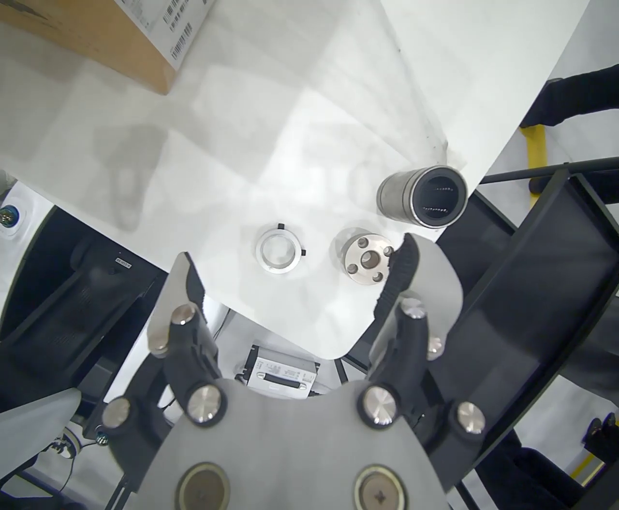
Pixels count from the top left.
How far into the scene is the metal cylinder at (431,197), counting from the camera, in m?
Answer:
0.219 metres
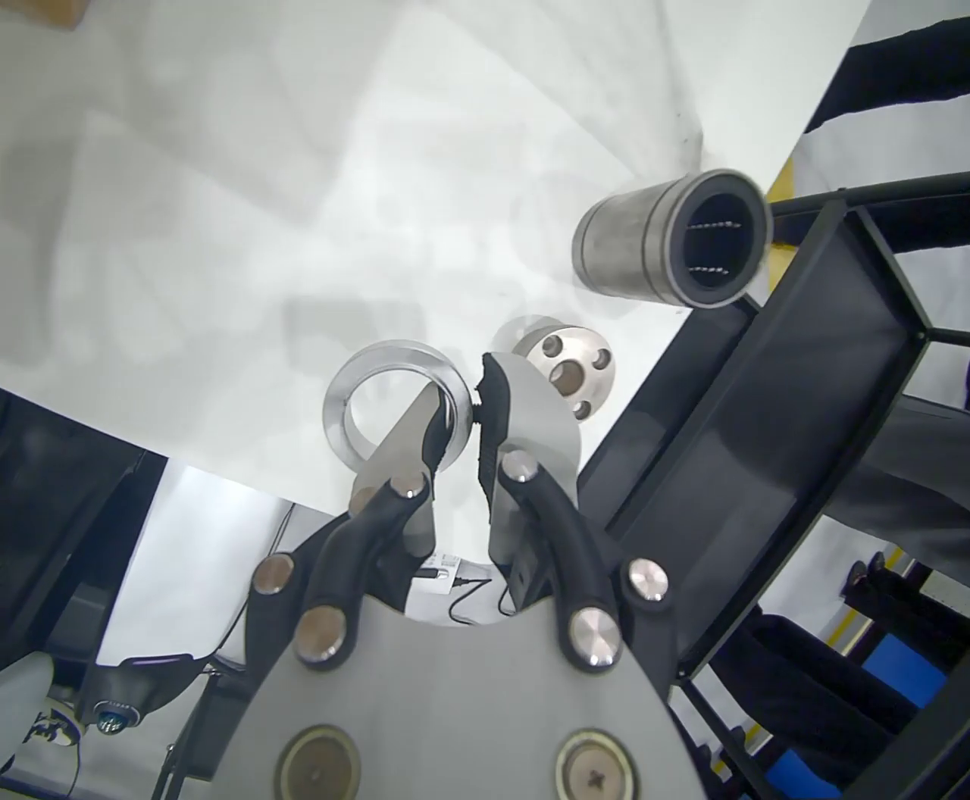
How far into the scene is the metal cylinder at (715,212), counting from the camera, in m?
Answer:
0.142 metres
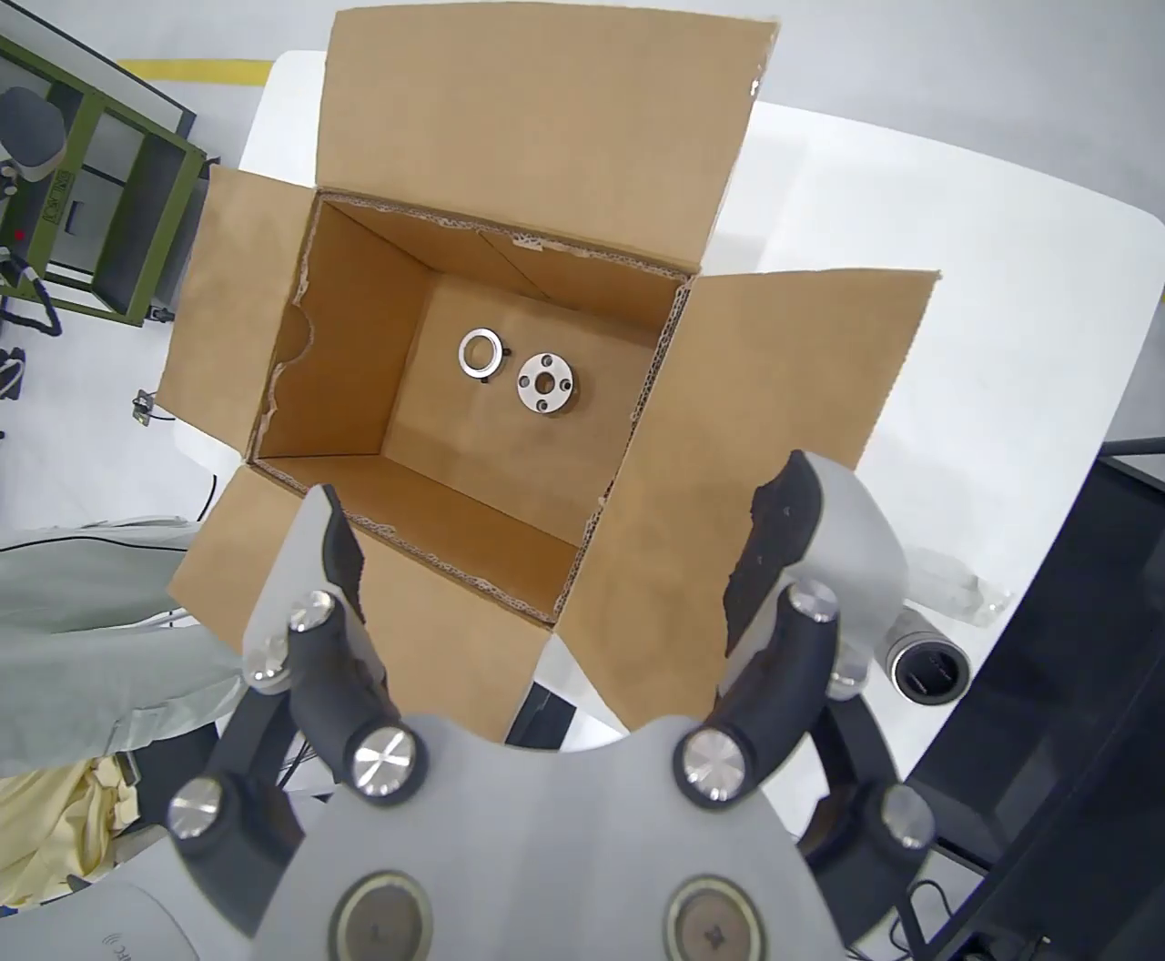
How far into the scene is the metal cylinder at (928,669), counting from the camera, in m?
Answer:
0.294 metres
